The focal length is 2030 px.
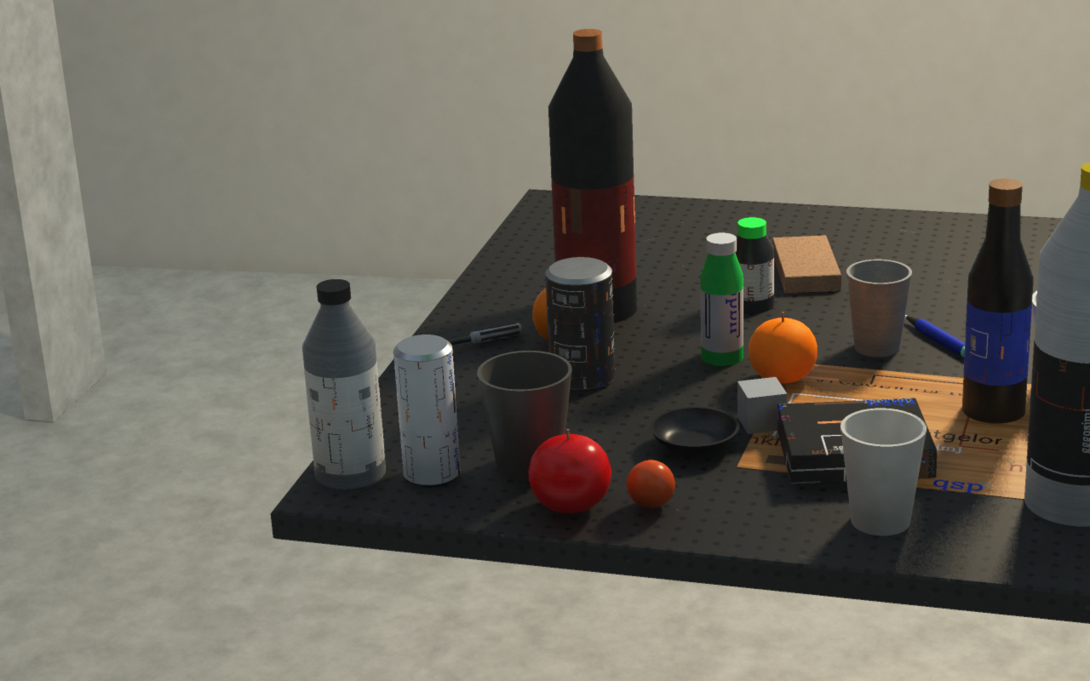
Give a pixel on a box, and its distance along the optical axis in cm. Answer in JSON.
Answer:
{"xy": [806, 265], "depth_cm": 225.6}

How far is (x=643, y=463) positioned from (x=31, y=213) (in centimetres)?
237.4

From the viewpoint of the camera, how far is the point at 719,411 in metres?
1.934

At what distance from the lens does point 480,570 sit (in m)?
3.437

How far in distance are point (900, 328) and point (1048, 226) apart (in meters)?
0.411

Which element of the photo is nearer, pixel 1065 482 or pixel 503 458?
pixel 1065 482

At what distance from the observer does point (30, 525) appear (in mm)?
3648

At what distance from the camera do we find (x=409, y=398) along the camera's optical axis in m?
1.823

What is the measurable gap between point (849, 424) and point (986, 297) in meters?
0.225

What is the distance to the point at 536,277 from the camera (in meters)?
2.309

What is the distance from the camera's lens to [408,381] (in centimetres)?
181.5

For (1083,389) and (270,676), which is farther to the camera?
(270,676)

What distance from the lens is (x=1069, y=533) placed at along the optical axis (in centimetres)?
173.6

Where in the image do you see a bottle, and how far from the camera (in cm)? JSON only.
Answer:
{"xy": [999, 314], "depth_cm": 188.2}

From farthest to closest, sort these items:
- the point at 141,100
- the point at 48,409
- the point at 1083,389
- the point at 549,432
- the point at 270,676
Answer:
the point at 141,100, the point at 48,409, the point at 270,676, the point at 549,432, the point at 1083,389

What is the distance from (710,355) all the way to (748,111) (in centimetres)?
231.8

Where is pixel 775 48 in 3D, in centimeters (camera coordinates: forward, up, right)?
(425.1, 61.4, 48.3)

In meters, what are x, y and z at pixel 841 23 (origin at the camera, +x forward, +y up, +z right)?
(4.202, 0.658, 0.615)

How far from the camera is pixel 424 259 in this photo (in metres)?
4.616
